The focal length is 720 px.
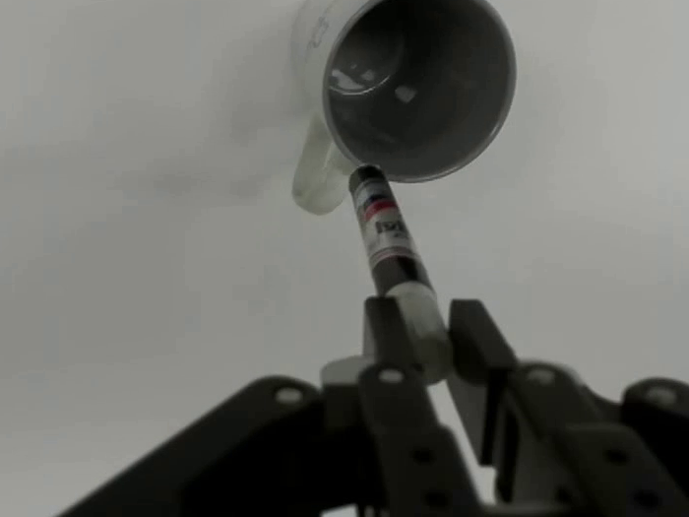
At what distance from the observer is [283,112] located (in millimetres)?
424

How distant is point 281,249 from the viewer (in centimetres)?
46.2

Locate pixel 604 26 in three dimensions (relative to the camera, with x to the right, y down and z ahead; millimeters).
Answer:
(156, -140, 448)

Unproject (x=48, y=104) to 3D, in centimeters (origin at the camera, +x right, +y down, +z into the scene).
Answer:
(-16.4, -8.5, 39.1)

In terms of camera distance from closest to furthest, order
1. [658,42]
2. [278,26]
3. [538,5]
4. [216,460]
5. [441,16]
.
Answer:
[216,460] < [441,16] < [278,26] < [538,5] < [658,42]

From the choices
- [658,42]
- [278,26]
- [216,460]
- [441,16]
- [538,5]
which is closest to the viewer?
[216,460]

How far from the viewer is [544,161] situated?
478 mm

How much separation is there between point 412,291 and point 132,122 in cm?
28.0

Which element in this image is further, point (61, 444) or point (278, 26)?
point (61, 444)

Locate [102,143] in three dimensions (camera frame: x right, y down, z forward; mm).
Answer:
(-139, -66, 407)

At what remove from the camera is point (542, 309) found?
52.9cm

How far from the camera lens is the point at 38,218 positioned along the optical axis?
0.42 metres

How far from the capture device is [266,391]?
11.9 cm

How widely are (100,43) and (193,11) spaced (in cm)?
5.3

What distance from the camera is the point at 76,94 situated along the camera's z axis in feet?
1.29

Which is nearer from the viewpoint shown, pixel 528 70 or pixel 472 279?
pixel 528 70

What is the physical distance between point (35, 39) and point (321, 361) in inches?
10.74

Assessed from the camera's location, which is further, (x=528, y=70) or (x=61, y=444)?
(x=61, y=444)

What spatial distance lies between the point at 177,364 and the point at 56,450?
10.6 centimetres

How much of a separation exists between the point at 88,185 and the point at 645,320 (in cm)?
40.9

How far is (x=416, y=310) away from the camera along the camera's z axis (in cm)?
17.3

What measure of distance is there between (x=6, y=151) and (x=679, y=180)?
432 millimetres

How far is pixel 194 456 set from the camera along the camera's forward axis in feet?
0.34
